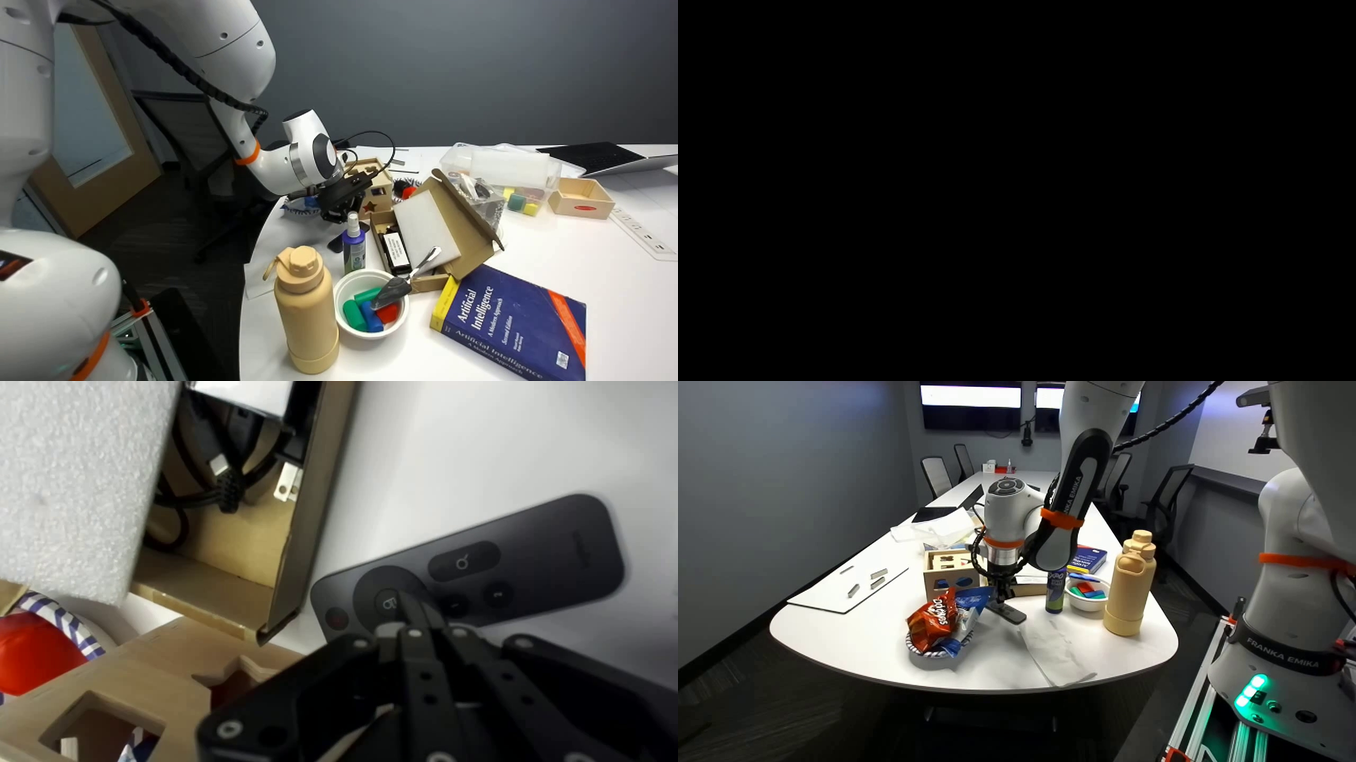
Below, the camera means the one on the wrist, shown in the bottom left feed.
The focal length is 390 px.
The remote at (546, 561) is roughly 0.047m across.
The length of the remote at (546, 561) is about 0.144m.
